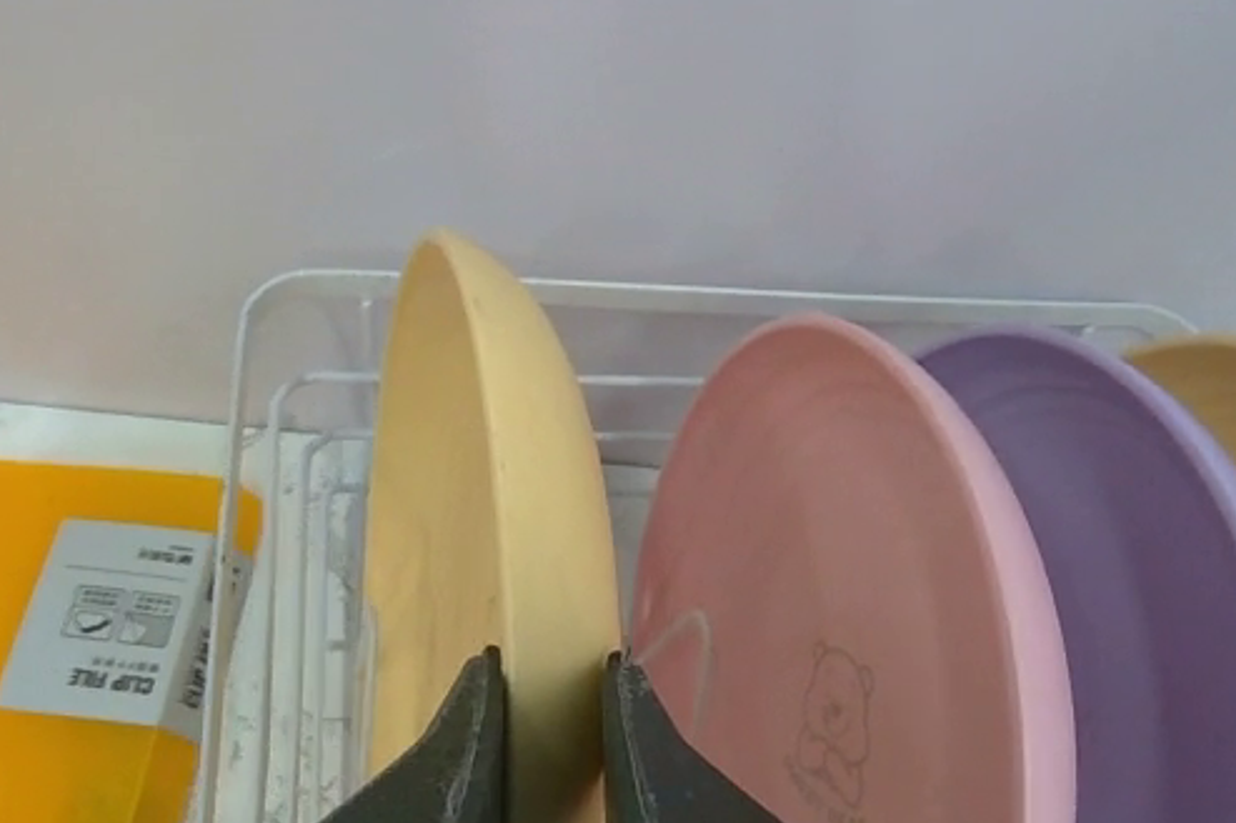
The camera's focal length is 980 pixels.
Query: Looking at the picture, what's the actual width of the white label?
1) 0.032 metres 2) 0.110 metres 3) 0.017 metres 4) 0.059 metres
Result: 4)
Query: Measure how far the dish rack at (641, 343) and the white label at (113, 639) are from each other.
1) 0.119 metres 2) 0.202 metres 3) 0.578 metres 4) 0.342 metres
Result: 2)
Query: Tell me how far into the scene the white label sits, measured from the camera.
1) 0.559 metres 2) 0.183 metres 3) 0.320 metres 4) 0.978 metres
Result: 3)
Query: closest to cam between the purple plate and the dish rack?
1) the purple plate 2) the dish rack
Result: 1)
